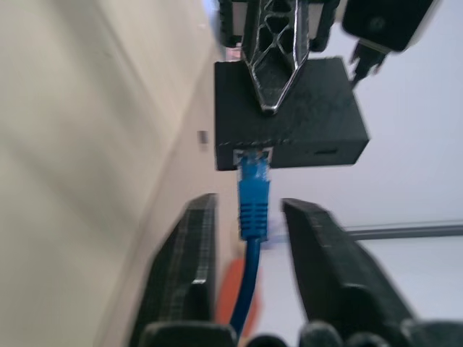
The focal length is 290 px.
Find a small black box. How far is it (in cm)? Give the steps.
Pixel: (317, 129)
Edges: (215, 116), (358, 110)
Size in pixels = √((358 - 215)² + (116 - 110)²) = 143 px
Physical size ≈ 5.7 cm
Depth = focal length · physical size / size in pixels = 290 · 5.7 / 143 = 11.6 cm
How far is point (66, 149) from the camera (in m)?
0.22
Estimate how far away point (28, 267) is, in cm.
18.0
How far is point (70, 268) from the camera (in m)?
0.21
